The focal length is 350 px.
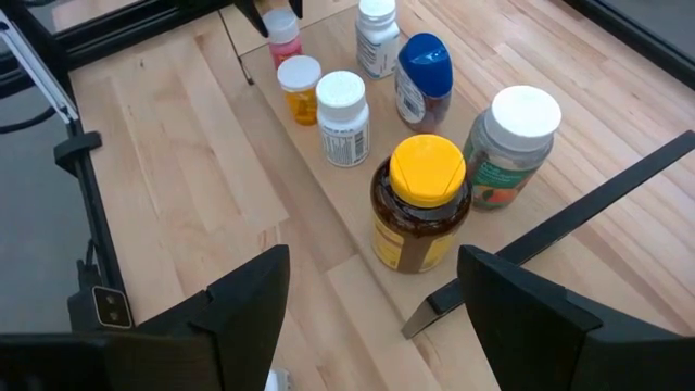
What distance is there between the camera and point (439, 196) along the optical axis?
0.700 ft

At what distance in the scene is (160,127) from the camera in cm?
48.5

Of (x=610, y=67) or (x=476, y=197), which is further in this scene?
(x=610, y=67)

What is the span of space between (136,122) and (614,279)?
61.0 centimetres

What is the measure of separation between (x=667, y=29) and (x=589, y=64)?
0.108 m

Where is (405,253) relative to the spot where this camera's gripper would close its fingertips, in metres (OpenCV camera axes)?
(0.036, 0.023, 0.165)

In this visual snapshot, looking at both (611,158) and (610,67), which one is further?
(610,67)

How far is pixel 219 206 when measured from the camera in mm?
422

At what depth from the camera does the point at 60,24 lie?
0.592 m

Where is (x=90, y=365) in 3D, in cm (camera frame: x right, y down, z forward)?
(-2.6, 1.7, 3.6)

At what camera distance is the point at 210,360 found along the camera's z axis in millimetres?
57

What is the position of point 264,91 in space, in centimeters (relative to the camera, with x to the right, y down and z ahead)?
(-10.0, -13.4, 43.9)

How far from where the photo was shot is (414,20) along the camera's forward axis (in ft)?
1.789

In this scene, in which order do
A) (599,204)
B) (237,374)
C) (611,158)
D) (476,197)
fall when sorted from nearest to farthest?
(237,374), (599,204), (476,197), (611,158)

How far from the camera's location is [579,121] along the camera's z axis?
1.442 feet

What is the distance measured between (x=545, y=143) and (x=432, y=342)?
206mm

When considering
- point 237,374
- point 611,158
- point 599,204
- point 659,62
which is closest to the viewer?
point 237,374

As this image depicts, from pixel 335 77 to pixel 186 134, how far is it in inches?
10.34

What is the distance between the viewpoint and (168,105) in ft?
1.646

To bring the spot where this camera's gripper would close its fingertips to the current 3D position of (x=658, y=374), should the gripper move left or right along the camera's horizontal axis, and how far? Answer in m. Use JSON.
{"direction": "right", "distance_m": 0.031}

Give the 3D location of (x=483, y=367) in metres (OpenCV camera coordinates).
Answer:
(0.129, 0.156, 0.327)

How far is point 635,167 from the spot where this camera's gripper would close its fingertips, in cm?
19.1

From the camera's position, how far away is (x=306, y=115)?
0.391 meters

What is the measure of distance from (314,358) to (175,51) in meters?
0.502

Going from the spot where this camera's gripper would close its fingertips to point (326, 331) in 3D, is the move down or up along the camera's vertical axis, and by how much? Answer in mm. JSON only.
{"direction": "down", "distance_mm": 112}

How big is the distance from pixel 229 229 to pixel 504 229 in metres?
0.295

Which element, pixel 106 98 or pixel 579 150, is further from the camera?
pixel 106 98
